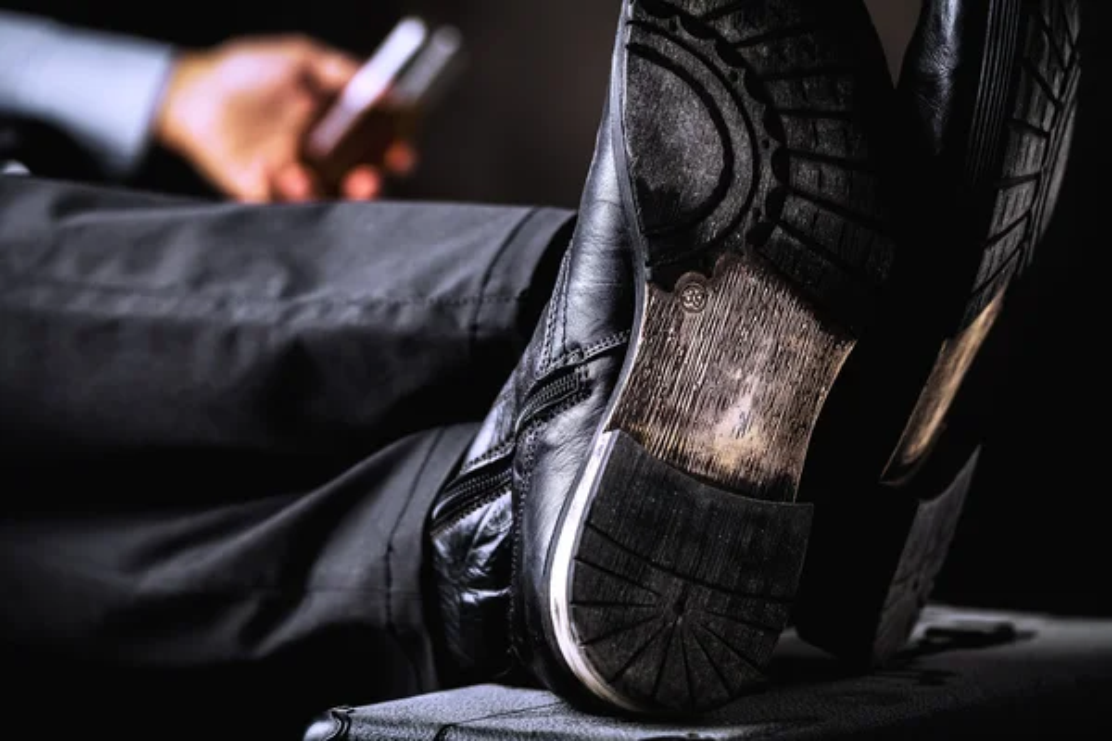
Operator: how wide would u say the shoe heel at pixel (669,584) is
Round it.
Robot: 0.08 m
